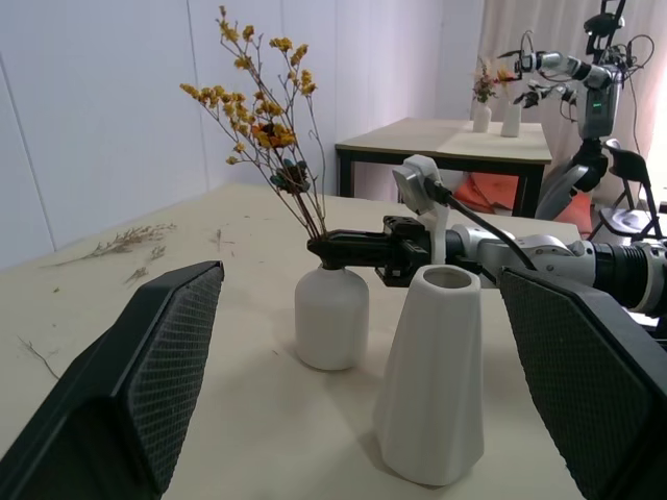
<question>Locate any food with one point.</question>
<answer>No food in this image</answer>
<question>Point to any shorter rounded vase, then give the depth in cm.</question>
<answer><331, 315>, 36 cm</answer>
